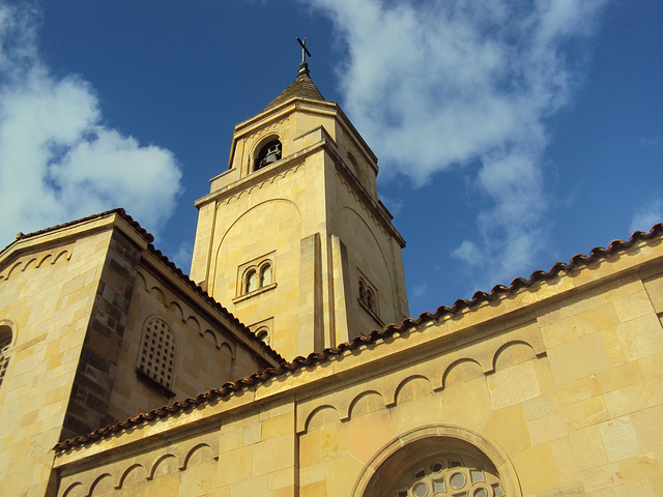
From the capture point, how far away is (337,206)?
22.0 m

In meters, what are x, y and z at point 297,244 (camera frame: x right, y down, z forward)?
(-1.12, -0.12, 20.64)

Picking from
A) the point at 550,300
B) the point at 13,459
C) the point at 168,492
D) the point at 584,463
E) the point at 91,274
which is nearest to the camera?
the point at 584,463

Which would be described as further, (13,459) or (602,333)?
(13,459)

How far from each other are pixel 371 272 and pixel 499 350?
15097 mm

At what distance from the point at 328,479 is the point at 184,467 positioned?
238cm

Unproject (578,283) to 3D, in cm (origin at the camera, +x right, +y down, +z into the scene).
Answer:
(284, 40, 716)

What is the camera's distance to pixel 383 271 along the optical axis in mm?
23875

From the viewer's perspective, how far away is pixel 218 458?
8.60m

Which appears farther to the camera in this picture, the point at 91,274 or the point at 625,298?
the point at 91,274

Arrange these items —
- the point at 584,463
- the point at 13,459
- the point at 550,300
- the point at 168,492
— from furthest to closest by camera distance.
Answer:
the point at 13,459 > the point at 168,492 > the point at 550,300 > the point at 584,463

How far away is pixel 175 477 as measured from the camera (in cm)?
884

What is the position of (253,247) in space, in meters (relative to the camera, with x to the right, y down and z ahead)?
(-2.76, -0.02, 21.94)

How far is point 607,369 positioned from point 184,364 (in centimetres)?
962

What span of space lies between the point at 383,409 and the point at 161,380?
6699 millimetres

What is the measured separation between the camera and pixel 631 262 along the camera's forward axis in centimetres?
694

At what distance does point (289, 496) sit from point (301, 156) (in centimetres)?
1680

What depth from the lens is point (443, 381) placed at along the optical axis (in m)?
7.59

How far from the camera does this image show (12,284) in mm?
13680

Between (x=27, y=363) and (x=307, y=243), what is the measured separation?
9.84m

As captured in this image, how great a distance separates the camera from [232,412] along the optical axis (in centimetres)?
884

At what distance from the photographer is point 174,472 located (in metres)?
8.90

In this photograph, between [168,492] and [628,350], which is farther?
[168,492]
